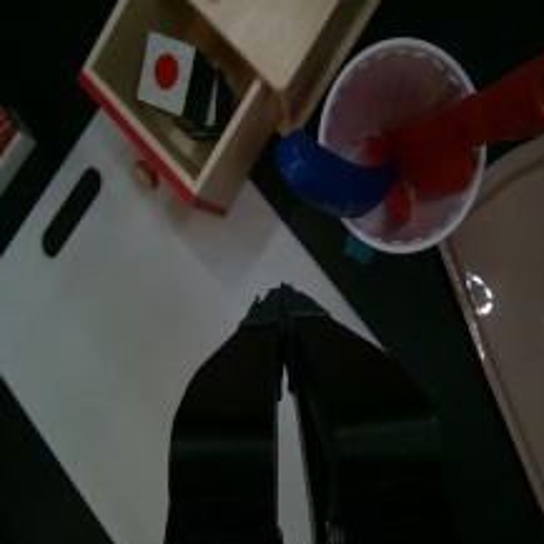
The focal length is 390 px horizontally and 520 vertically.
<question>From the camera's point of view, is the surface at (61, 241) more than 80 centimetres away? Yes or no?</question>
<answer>no</answer>
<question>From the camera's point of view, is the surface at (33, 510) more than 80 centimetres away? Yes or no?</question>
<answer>no</answer>
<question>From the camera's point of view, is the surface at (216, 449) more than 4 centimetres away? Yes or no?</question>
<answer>yes</answer>
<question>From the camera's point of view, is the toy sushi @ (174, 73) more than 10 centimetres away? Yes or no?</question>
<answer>yes</answer>
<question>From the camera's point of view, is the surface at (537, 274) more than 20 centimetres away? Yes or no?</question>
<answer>yes</answer>
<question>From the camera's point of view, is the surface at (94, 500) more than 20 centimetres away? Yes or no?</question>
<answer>yes</answer>
